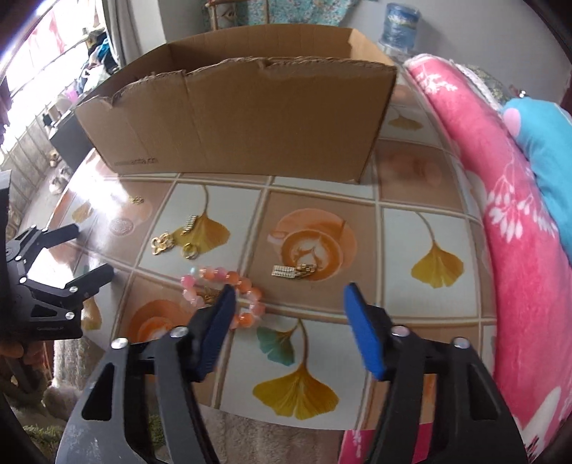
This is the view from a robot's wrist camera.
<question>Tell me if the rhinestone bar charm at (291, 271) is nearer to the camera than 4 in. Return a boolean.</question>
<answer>false</answer>
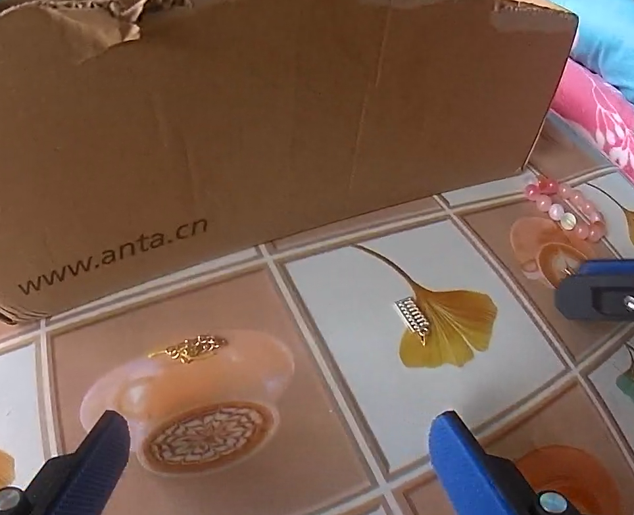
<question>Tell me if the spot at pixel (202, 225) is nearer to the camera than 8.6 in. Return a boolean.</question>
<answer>true</answer>
